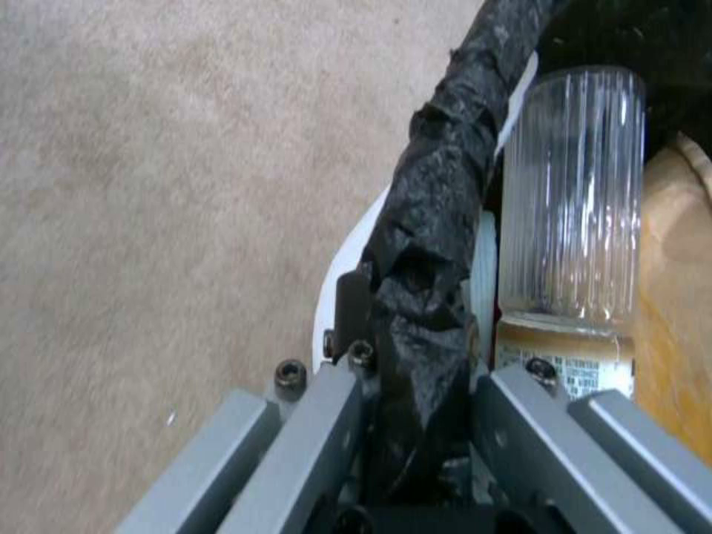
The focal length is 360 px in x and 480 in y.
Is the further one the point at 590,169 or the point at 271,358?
the point at 271,358

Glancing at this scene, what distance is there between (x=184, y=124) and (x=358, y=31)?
0.39 m

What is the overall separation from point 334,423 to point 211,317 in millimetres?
381

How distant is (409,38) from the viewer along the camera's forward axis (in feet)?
2.58

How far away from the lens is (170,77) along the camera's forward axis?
1.716ft

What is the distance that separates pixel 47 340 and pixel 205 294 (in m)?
0.15

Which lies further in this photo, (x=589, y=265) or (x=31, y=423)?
(x=31, y=423)

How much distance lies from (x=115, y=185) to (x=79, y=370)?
17.2cm

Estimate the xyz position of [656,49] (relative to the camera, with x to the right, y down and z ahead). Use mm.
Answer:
(118, -63, 141)

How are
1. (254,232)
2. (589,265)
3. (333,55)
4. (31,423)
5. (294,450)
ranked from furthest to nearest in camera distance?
1. (333,55)
2. (254,232)
3. (31,423)
4. (589,265)
5. (294,450)

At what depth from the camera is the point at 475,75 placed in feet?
0.38

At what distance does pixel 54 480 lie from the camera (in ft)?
1.06

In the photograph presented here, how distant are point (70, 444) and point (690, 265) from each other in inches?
18.08

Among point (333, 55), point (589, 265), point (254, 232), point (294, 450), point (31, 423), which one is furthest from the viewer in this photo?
point (333, 55)

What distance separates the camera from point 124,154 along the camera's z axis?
0.46 meters

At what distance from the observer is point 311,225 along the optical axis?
51.6 centimetres

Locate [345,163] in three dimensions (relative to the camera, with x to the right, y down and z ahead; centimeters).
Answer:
(-1.7, -12.2, 58.2)

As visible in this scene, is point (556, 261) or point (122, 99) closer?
point (556, 261)

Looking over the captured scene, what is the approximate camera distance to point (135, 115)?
1.576ft

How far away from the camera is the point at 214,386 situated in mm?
395

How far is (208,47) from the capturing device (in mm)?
570

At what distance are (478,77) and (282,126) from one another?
1.593 feet

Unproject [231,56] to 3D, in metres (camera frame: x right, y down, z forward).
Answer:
(-0.199, -0.251, 0.580)
